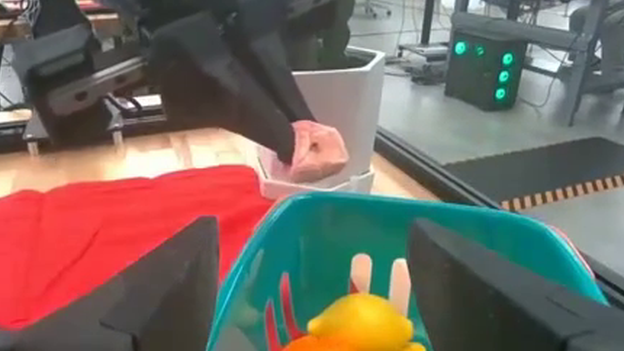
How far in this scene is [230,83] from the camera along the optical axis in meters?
0.220

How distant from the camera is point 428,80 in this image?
3.997m

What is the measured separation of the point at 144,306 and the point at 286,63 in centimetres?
18.4

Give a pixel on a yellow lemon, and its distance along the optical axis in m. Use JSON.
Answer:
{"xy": [372, 327], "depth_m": 0.283}

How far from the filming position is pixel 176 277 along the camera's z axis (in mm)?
75

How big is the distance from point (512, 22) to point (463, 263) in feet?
12.475

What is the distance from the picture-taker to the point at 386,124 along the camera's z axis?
3.166 m

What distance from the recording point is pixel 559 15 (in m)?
3.494

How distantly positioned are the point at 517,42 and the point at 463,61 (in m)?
0.382

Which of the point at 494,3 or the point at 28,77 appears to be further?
the point at 494,3

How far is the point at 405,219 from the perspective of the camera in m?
0.318

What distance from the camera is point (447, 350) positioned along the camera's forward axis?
3.59 inches

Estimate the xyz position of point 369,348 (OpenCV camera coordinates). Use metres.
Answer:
(0.032, 0.100, 0.278)

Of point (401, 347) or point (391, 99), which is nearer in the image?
point (401, 347)

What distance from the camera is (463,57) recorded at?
353.1 centimetres

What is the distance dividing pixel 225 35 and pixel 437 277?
0.587ft

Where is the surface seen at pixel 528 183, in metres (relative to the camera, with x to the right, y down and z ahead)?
(1.046, 0.038, 2.399)
